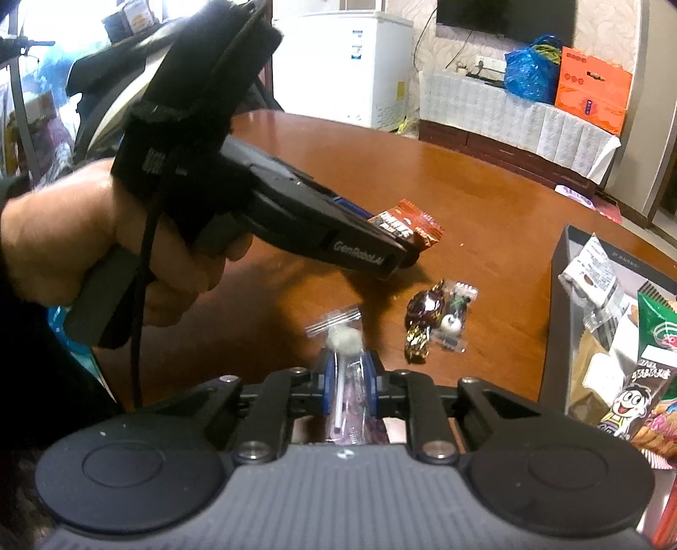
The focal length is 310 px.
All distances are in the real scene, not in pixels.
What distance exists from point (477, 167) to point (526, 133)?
138.8cm

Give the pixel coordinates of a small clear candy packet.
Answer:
(455, 317)

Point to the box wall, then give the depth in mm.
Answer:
[559,330], 178 mm

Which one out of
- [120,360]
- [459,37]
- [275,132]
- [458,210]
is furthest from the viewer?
[459,37]

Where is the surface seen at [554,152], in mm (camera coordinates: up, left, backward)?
(700, -1151, -1326)

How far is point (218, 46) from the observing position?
0.089 meters

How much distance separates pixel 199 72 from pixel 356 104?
1.954m

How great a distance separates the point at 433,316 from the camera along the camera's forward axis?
20.9 centimetres

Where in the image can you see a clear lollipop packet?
(345, 381)

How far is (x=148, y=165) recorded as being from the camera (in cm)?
10.1

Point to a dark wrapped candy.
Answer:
[423,322]

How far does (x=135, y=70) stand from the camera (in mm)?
670

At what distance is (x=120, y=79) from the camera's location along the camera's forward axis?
2.139 feet

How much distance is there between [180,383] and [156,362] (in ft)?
0.096

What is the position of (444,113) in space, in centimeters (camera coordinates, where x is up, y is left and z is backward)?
(101.1, -61.4, -163.5)

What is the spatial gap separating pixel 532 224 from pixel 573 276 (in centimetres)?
17.2

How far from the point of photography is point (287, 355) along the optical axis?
0.198m

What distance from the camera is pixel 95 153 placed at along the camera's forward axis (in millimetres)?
710

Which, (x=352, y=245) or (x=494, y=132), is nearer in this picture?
(x=352, y=245)

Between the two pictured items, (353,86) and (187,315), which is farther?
(353,86)

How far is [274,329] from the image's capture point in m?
0.214
